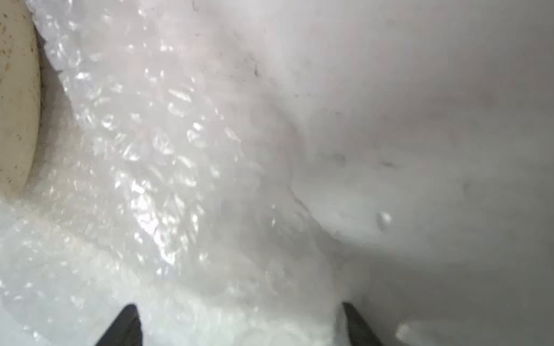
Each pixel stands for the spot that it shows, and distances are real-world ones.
### What's the length of the vector from the spot at x=244, y=239 to the spot at x=481, y=103?
6.8cm

### What's the z-distance of the spot at x=349, y=187 from the camera?
9.5cm

### Looking at this photo, is the spot at x=482, y=141 farther from the camera than the spot at x=43, y=170? (yes/no)
no

### Measure how far the spot at x=239, y=72 and the spot at x=466, y=12 are from each other.
5.5cm

### distance camera the spot at x=481, y=103
7.6cm

### Depth check: which is nearer the camera, the spot at x=466, y=12 or the spot at x=239, y=72?
the spot at x=466, y=12

### i need the depth for the spot at x=244, y=239
11.0cm

### How far is the spot at x=482, y=141 to the spot at x=43, y=170?
18.3cm

